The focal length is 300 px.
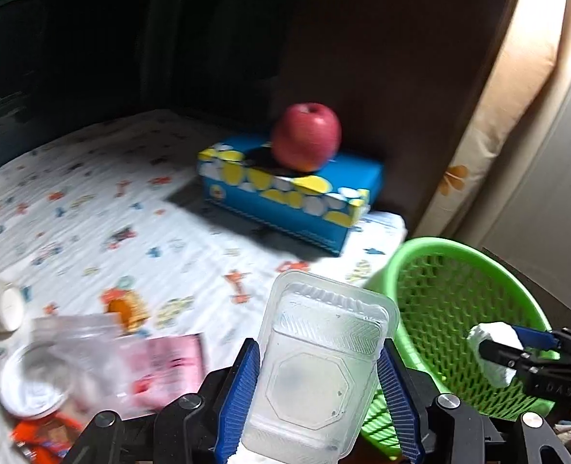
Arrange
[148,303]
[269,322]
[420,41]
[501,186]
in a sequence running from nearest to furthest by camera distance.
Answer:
1. [269,322]
2. [148,303]
3. [420,41]
4. [501,186]

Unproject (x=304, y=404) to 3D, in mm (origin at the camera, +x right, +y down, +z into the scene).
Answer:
(7, 70, 107)

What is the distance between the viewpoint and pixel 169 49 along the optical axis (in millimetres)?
679

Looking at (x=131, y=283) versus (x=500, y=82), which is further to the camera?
(x=500, y=82)

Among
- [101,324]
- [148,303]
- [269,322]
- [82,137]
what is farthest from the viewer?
[82,137]

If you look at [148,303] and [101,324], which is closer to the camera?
[101,324]

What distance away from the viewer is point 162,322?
276 mm

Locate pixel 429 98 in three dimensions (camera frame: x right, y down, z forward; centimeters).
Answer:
(19.7, -19.8, 35.9)

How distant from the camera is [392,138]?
16.46 inches

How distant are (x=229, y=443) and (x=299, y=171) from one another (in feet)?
1.080

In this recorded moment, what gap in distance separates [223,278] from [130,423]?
0.888ft

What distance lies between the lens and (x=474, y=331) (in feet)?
0.709

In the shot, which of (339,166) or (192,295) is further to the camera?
(339,166)

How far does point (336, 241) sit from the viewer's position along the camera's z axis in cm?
37.0

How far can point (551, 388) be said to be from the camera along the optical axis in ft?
0.380

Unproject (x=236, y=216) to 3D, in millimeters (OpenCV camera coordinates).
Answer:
(-70, -23, 425)

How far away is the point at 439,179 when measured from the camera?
1.392 ft

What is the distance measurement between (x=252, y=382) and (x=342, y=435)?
0.150ft

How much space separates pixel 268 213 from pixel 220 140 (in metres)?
0.318

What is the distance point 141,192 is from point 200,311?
256 mm

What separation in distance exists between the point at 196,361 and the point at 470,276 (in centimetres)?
38.2

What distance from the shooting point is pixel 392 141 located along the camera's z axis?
1.378ft

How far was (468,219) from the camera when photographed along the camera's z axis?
0.802m
